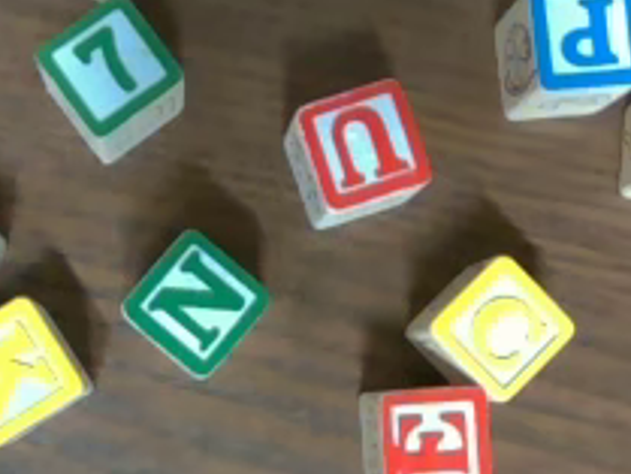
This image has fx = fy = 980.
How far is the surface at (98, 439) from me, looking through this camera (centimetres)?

Roughly 27.8 cm.

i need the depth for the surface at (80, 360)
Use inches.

About 11.0 in.

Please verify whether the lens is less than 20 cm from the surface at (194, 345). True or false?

False

